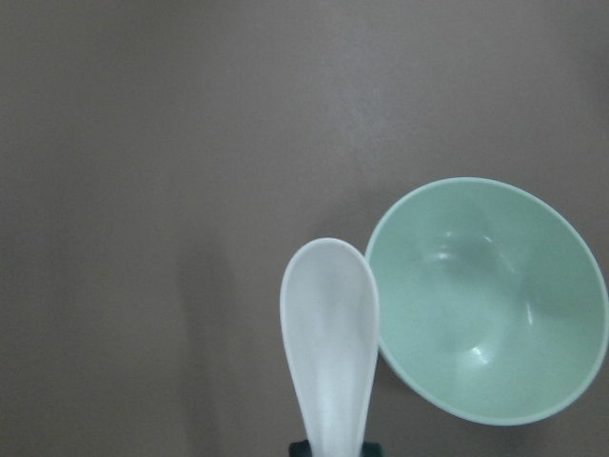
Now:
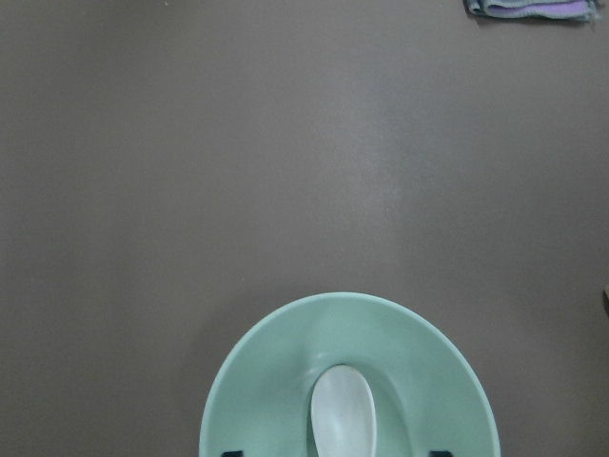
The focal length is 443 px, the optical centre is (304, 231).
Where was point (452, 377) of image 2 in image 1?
[567, 253]
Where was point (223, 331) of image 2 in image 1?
[345, 236]
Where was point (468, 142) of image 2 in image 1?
[536, 67]
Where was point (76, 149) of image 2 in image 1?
[179, 81]
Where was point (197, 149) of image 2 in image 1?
[292, 77]
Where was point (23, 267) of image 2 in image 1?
[153, 187]
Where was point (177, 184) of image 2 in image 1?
[280, 110]
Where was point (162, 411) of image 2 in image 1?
hidden
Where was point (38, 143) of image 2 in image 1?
[141, 75]
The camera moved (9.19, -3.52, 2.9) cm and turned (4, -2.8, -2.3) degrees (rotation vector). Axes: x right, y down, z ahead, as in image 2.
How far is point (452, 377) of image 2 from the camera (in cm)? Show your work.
Match in image 1: (567, 253)
Lens distortion: small
Corrected for the turn = (567, 253) rotated by (-4, 2.8, 2.3) degrees = (597, 297)
Shift in x = 597 − 452 = 145 px
Pixels from centre = 597 − 304 = 293 px
Depth = (focal length × move right − pixels from centre × move ahead) ÷ shift = (443 × 9.19 − 293 × 2.9) ÷ 145 = (4071.17 − 849.7) ÷ 145 = 3221.47 ÷ 145 = 22.2 cm
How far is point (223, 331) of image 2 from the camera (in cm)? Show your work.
Match in image 1: (345, 236)
Lens distortion: small
Corrected for the turn = (345, 236) rotated by (-4, 2.8, 2.3) degrees = (366, 269)
Shift in x = 366 − 223 = 143 px
Pixels from centre = 366 − 304 = 62 px
Depth = (focal length × move right − pixels from centre × move ahead) ÷ shift = (443 × 9.19 − 62 × 2.9) ÷ 143 = (4071.17 − 179.8) ÷ 143 = 3891.37 ÷ 143 = 27.2 cm
